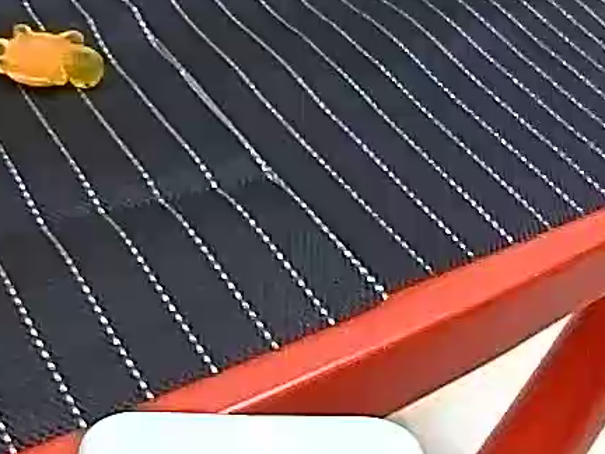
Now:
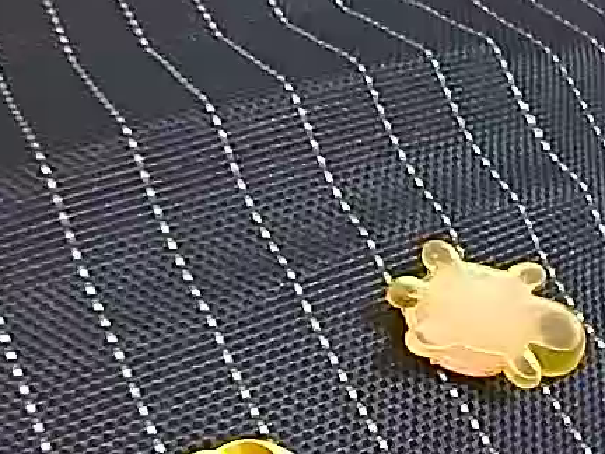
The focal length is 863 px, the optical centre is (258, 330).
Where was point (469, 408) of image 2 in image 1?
[31, 100]
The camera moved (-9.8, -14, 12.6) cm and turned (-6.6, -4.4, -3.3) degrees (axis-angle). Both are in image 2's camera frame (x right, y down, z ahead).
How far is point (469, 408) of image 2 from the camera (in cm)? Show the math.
Match in image 1: (31, 100)
Lens distortion: too large to triangulate
Depth ≈ 17.3 cm
